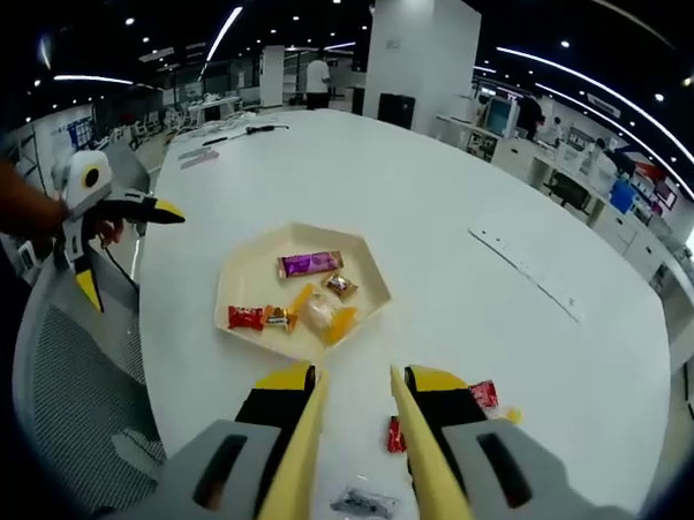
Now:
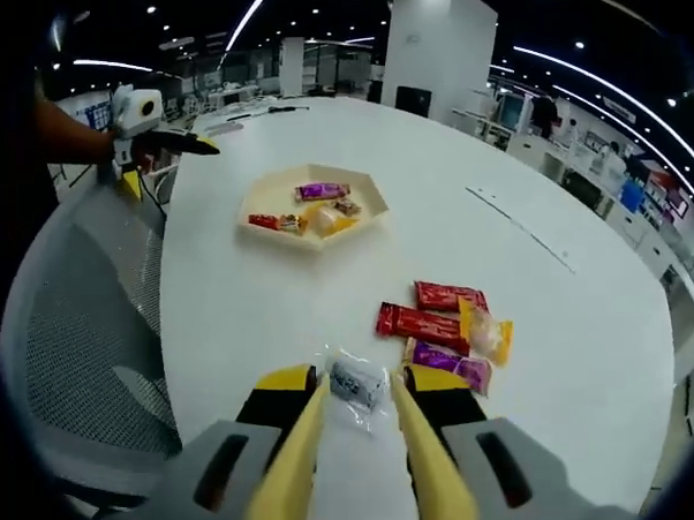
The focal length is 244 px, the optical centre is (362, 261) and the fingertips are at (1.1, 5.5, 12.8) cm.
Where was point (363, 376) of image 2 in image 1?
[379, 497]
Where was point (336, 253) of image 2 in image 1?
[334, 359]
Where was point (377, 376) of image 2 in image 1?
[392, 496]
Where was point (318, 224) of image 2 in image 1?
[310, 321]
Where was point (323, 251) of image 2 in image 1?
[319, 361]
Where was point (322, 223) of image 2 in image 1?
[315, 321]
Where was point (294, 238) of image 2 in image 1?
[284, 343]
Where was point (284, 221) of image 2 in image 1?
[270, 317]
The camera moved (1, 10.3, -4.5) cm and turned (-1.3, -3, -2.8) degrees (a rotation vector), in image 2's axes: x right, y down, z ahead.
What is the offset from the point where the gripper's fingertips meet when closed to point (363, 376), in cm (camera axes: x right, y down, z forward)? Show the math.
Match in image 1: (379, 497)
Lens distortion: too large to triangulate
Estimated depth ≈ 18.1 cm
Right of the camera ≈ 0.1 cm
Down from the camera ≈ 9.2 cm
From the fingertips = (right, down, depth) - fingertips = (0.1, 9.2, 18.1) - (1.1, 5.5, 12.8) = (-1.0, 3.7, 5.3) cm
If I closed now, would that point be between the fingertips? no
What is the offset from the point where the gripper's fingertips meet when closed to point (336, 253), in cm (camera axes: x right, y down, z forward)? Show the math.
Match in image 1: (334, 359)
Lens distortion: small
Without the rotation = (334, 359) rotated by (1.3, 3, 2.8) degrees = (343, 351)
Parallax in y = 351 - 253 = 98 px
Pixels from centre = 351 - 261 = 90 px
Depth = (focal length · move down - pixels from centre · move ahead) / parallax = (244 · 10.3 - 90 · (-4.5)) / 98 = (2513.2 - (-405)) / 98 = 2918.2 / 98 = 29.8 cm
Right of the camera ≈ -3.3 cm
Down from the camera ≈ -1.1 cm
From the fingertips = (right, down, depth) - fingertips = (-3.3, -1.1, 29.8) - (1.1, 5.5, 12.8) = (-4.4, -6.6, 17.0) cm
If I closed now, would that point be between the fingertips? no
